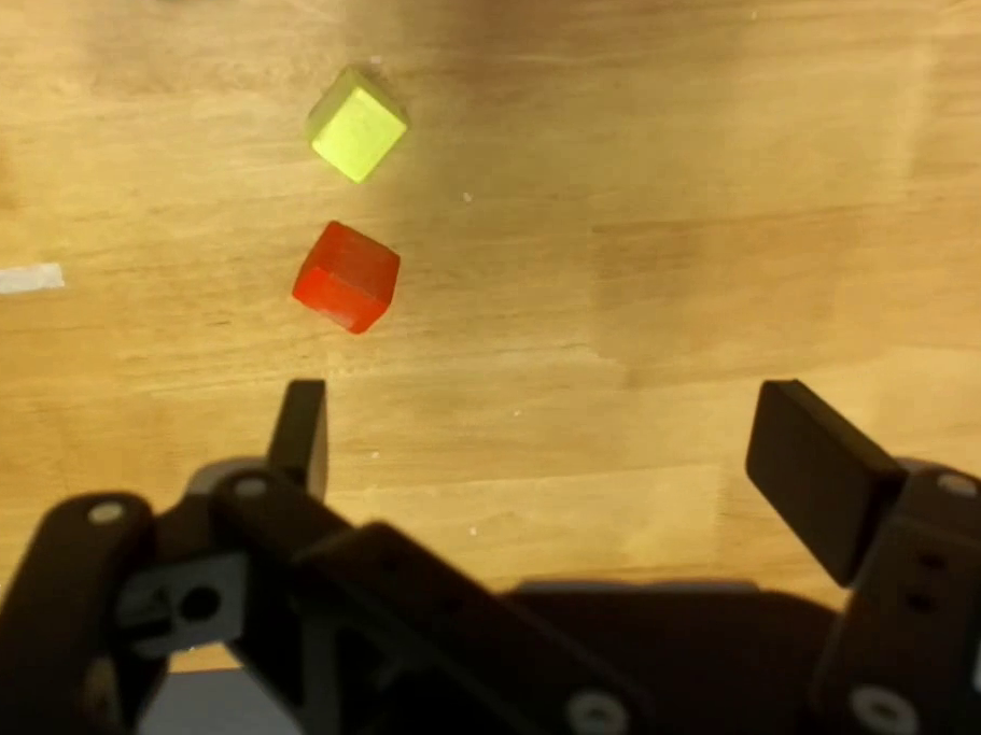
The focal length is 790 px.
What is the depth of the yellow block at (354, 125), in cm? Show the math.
Actual span ≈ 3.6 cm
Opposite edges: (327, 160), (381, 91)
Span in pixels = √((381 - 327)² + (160 - 91)²) = 88 px
Distance from the camera = focal length × actual span / span in pixels = 790 × 3.6 / 88 = 32.3 cm
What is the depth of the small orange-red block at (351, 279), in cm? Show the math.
Actual span ≈ 4.3 cm
Opposite edges: (308, 254), (390, 302)
Span in pixels = √((390 - 308)² + (302 - 254)²) = 95 px
Distance from the camera = focal length × actual span / span in pixels = 790 × 4.3 / 95 = 35.8 cm
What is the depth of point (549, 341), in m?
0.405
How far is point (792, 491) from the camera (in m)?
0.145
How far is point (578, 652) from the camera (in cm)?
7.4
